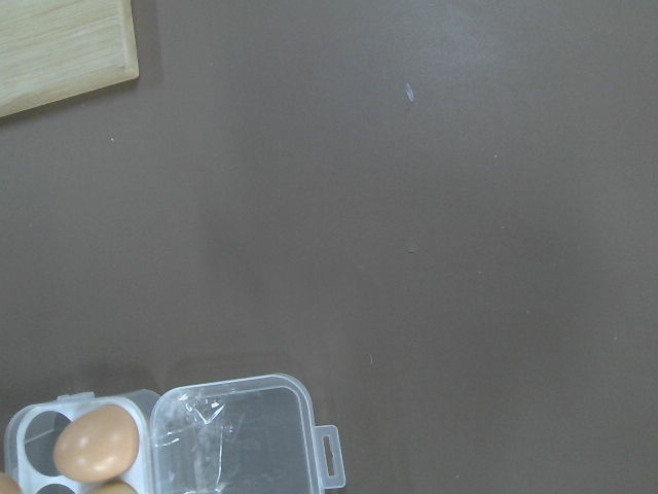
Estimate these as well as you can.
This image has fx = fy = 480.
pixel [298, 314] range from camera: 319 mm
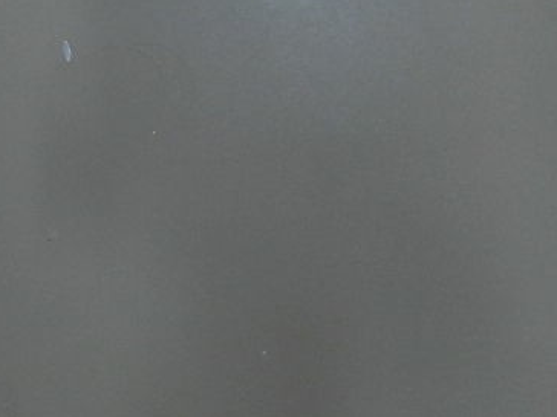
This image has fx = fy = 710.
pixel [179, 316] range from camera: 366 mm
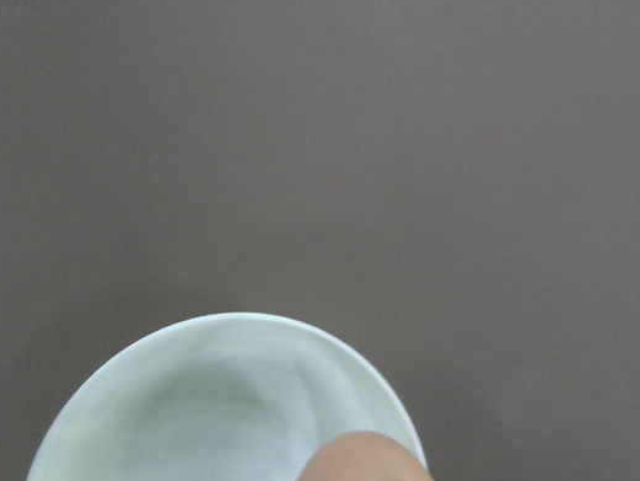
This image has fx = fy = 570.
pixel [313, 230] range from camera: 228 mm
